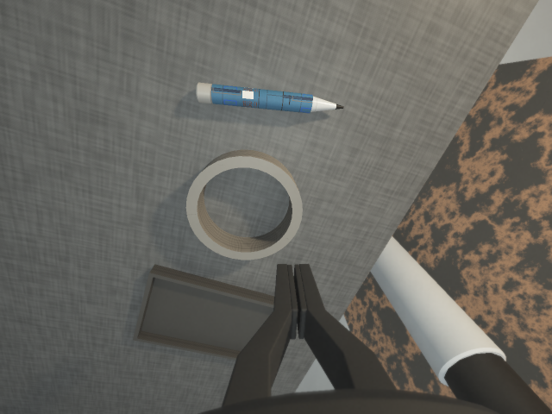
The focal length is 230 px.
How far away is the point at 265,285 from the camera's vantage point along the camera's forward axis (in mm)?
248

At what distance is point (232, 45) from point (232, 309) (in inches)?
9.77

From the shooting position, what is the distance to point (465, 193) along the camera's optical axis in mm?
543

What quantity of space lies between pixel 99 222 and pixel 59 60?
0.407 feet

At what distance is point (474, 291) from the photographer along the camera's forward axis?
0.470m

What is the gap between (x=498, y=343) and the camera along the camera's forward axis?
410 millimetres

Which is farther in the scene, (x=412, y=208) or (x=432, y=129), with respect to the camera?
(x=412, y=208)

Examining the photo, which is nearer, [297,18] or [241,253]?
[297,18]

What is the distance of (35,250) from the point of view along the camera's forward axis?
213mm

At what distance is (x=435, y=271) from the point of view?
0.566 meters

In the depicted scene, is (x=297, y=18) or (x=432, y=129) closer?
(x=297, y=18)

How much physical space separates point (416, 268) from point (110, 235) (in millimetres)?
479

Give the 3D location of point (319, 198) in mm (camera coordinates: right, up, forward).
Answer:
(40, 7, 207)

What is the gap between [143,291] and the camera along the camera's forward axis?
241mm

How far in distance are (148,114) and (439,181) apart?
2.325 ft

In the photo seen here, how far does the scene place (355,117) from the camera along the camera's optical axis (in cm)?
17.8

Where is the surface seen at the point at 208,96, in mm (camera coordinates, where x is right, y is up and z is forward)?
(-46, 76, 155)
